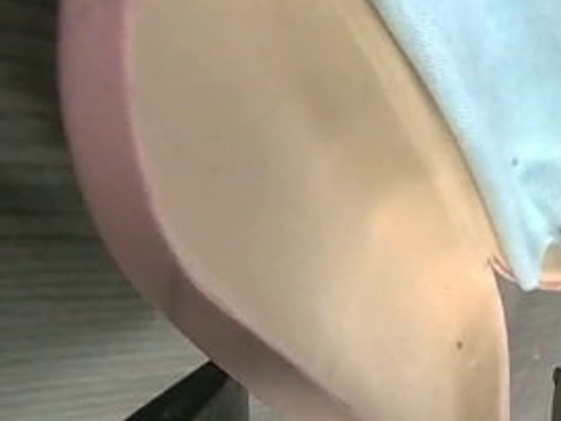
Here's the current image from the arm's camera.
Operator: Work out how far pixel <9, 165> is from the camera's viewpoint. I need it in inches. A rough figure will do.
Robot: I'd say 5 inches.
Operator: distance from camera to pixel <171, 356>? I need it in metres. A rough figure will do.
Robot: It's about 0.17 metres away.
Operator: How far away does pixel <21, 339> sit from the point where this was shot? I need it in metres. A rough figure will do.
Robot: Around 0.14 metres.
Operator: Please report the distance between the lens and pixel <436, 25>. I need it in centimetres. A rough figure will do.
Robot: Maybe 13 centimetres.
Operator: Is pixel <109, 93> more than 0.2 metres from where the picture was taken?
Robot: Nope.
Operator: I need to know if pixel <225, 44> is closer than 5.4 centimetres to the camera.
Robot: Nope.
